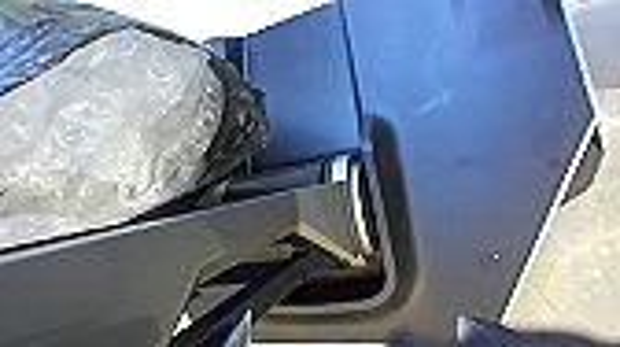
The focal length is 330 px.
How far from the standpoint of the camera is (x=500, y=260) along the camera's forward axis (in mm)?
336

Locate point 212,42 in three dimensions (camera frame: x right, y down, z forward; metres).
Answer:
(-0.161, -0.218, 0.554)

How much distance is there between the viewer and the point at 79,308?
119mm

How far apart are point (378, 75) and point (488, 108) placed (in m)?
0.132

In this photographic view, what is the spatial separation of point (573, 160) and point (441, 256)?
0.520 ft

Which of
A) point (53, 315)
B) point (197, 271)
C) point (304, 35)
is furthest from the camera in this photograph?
point (304, 35)

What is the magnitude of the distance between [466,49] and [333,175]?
0.214 m

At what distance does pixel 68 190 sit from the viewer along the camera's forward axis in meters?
0.201

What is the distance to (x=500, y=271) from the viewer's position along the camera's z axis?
13.19 inches

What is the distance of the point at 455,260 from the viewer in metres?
0.347

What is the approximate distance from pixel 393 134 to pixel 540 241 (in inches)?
7.22

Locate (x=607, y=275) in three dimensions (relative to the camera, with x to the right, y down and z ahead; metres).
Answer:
(0.490, 0.167, 0.547)

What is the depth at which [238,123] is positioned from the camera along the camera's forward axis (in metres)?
0.311

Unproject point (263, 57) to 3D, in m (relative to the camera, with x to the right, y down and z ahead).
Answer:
(-0.069, -0.179, 0.512)

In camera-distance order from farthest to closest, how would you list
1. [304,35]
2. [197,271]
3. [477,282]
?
[304,35] > [477,282] > [197,271]

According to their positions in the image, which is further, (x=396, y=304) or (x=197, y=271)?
(x=396, y=304)

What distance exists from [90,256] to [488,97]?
386 millimetres

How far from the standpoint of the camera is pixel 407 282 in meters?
0.355

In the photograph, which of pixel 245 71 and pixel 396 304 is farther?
pixel 245 71

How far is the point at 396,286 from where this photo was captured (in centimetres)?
35.5

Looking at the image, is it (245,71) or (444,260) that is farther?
(245,71)

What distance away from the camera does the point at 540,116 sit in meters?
0.344

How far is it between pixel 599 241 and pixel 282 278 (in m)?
0.597
